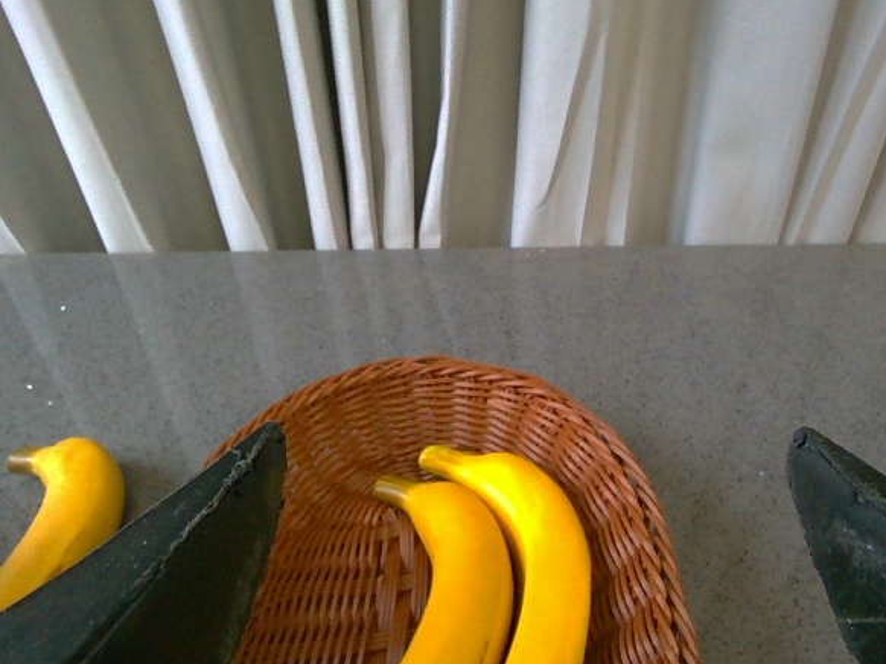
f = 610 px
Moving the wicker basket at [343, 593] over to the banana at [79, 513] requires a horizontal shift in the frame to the left.
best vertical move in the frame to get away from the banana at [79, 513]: up
